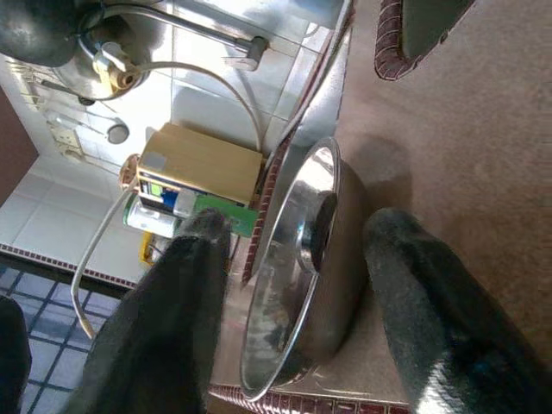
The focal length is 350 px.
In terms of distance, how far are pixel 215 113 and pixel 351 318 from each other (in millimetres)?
742

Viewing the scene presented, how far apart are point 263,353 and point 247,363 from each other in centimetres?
1.1

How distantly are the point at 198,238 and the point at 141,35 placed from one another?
0.718 metres

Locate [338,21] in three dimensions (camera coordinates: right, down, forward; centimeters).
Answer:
(8.3, -24.4, 46.7)

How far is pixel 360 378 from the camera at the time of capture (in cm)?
11.7

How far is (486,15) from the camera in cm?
11.1

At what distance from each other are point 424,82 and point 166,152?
2.370 feet

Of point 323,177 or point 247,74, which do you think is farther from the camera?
point 247,74

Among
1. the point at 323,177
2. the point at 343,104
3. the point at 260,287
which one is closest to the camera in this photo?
the point at 323,177

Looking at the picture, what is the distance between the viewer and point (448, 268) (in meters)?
0.071

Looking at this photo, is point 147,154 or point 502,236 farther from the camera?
point 147,154

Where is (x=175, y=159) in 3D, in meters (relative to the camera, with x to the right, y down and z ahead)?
(-0.229, -0.096, 0.786)

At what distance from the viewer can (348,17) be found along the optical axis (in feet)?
1.513

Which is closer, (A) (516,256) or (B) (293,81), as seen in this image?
(A) (516,256)

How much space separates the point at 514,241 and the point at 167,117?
885 millimetres

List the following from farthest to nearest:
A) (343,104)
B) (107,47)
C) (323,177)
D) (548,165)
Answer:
1. (107,47)
2. (343,104)
3. (323,177)
4. (548,165)

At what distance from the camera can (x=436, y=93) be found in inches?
5.06

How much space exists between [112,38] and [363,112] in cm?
54.7

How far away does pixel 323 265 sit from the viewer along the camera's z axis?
12.9 centimetres

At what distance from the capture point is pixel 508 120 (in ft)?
0.287

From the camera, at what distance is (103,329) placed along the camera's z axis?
2.42 inches

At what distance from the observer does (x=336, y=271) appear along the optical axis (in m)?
0.132

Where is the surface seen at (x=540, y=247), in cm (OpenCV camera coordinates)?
(5.2, 0.9, 6.9)
